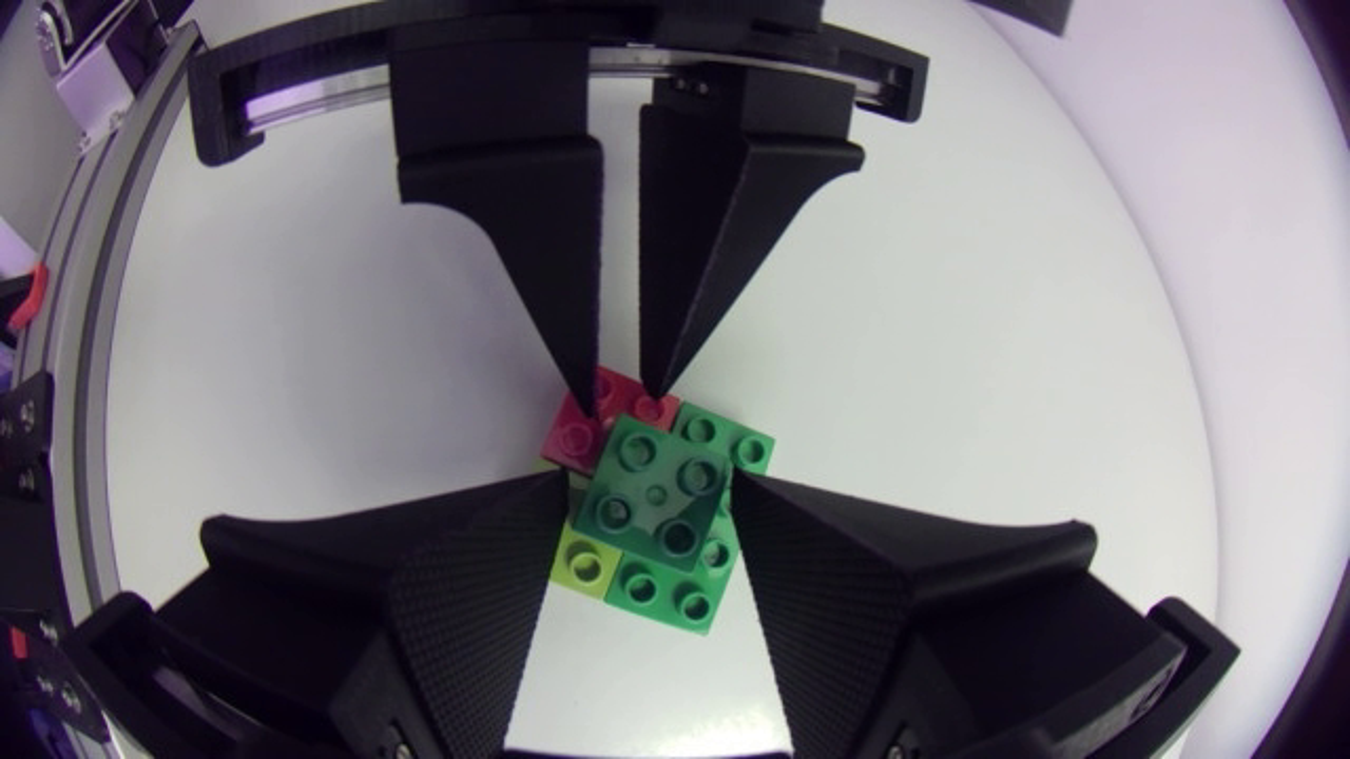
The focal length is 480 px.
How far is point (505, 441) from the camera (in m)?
0.145
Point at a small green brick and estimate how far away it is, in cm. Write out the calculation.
Location: (648, 507)
Endpoints: (631, 553), (677, 440)
Size in the image = √((677 − 631)² + (553 − 440)²) = 122 px
Physical size ≈ 3.7 cm
Distance = focal length × physical size ÷ size in the image = 480 × 3.7 ÷ 122 = 14.6 cm
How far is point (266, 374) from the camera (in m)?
0.134
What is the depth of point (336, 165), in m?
0.167
